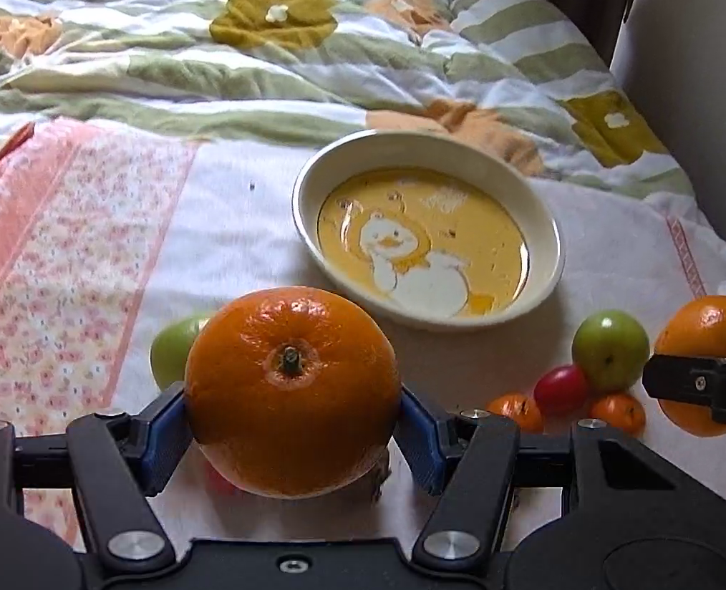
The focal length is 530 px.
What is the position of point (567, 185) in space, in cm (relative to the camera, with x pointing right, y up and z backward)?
(20.2, 10.4, -48.9)

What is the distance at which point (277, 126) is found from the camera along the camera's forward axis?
2.480 feet

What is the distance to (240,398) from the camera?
11.8 centimetres

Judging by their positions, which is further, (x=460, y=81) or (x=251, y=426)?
(x=460, y=81)

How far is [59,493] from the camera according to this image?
0.790 feet

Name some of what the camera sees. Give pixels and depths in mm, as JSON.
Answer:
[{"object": "quilted bed", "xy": [160, 61], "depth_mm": 816}]

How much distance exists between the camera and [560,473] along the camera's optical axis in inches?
3.83

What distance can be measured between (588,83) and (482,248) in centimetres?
81.6

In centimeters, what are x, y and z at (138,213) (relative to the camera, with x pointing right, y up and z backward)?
(-17.1, 6.2, -38.0)

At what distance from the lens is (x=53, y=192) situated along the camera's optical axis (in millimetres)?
381

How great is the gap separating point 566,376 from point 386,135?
24.1 centimetres

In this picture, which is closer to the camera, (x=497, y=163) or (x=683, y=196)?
(x=497, y=163)

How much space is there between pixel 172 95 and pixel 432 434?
2.800 feet

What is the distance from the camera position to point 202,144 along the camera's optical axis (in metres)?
0.445

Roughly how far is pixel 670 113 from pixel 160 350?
51.51 inches

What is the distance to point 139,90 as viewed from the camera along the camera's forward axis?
801 millimetres

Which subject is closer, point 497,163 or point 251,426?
point 251,426

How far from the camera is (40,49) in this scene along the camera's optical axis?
0.837 metres
